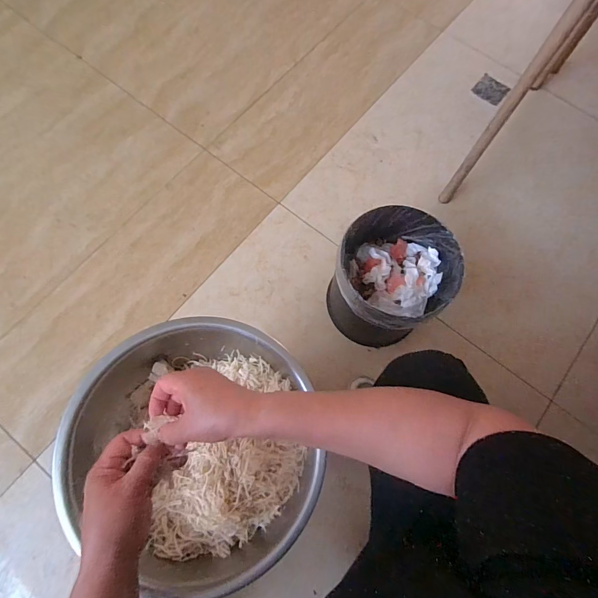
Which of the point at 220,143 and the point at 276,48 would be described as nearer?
the point at 220,143

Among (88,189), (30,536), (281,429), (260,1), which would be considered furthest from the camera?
(260,1)

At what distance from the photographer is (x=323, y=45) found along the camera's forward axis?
1.15 meters

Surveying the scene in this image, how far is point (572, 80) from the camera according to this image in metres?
1.11

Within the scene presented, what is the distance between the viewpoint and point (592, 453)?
777mm

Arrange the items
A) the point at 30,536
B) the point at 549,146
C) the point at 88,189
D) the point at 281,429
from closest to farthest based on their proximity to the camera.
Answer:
the point at 281,429, the point at 30,536, the point at 88,189, the point at 549,146

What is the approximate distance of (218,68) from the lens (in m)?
1.10

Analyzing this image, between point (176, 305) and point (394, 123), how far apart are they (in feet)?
2.60

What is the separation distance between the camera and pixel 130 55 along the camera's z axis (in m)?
1.12

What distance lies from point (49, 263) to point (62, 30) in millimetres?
790

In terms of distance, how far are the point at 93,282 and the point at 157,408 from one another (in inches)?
25.00

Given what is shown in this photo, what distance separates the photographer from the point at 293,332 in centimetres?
85.4

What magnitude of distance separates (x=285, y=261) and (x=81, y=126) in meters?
0.71

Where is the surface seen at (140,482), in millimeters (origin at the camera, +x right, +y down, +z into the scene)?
(-157, 181, 353)

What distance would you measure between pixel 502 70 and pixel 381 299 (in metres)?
0.95

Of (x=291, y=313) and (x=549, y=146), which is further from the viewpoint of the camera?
(x=549, y=146)

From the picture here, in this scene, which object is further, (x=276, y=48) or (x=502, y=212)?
(x=276, y=48)

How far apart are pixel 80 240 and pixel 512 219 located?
112.5 centimetres

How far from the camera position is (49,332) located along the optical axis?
85.5cm

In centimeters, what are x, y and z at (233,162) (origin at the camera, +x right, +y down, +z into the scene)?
(-18.1, -37.4, 99.8)

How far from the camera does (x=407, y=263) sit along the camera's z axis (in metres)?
0.72

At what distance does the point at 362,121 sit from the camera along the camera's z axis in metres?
1.03

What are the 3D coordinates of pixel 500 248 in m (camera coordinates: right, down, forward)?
(0.527, -0.132, 0.940)
